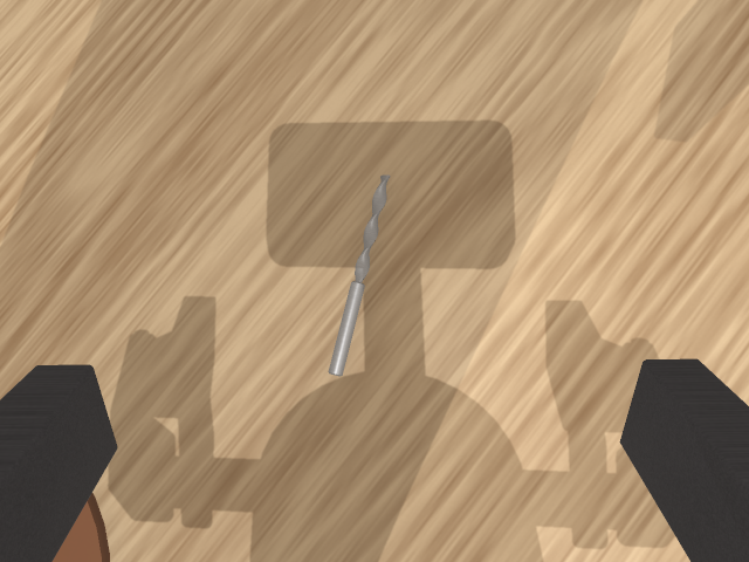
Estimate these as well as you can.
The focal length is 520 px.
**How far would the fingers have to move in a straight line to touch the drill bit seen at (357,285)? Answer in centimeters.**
7.1

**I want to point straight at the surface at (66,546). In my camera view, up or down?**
down

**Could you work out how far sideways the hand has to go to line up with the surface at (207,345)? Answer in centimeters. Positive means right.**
-5.2

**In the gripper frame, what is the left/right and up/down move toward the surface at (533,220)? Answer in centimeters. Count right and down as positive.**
[5.2, -0.5]

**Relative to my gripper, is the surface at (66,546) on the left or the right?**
left

